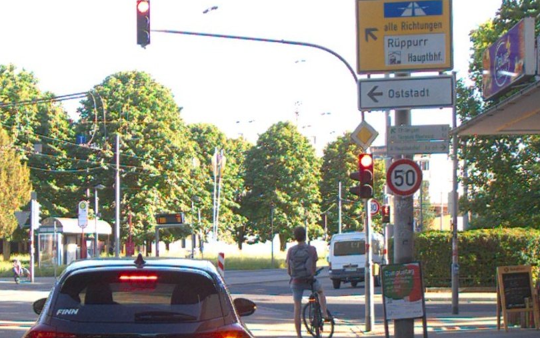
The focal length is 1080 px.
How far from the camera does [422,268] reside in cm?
3739

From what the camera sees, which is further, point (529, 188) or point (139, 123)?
point (139, 123)

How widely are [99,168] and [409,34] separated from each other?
58.2 meters

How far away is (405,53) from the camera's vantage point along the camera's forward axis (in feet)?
58.8

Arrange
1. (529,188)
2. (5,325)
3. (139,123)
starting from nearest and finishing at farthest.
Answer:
(5,325) → (529,188) → (139,123)

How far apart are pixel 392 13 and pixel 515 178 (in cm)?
2514

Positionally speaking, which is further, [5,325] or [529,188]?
[529,188]

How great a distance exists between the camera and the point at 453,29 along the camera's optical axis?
58.8ft

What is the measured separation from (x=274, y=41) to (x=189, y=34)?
1.67 metres

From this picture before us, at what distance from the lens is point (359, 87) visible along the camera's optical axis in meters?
18.0

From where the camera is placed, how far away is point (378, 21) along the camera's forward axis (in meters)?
18.0

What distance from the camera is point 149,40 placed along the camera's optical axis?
20.8 m

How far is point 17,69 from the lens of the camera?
250 feet

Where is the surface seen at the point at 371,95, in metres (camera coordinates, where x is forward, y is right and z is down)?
(17.90, 1.63, -1.14)

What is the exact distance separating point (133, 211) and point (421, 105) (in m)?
59.0

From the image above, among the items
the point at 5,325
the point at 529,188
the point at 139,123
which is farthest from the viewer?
the point at 139,123

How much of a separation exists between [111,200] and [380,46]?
6093 centimetres

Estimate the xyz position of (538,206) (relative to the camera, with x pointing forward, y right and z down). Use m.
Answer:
(39.77, 9.62, 1.33)

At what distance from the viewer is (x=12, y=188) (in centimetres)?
6246

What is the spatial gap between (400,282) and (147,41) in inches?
800

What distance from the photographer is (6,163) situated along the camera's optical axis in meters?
63.1

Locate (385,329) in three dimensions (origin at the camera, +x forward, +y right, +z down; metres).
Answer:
(20.80, 2.22, 2.94)
